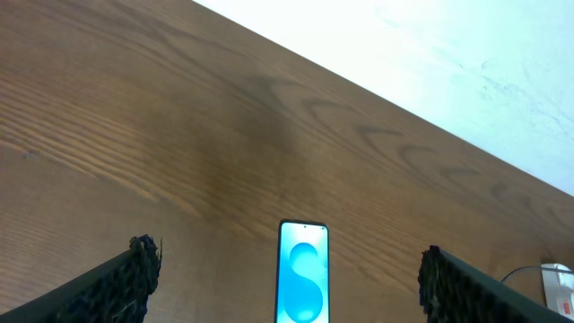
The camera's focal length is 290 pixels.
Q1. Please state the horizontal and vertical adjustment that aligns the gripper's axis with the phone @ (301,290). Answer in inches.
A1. You'd move 0.7 in to the right and 10.0 in down.

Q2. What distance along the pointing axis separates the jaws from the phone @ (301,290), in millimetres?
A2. Close to 203 mm.

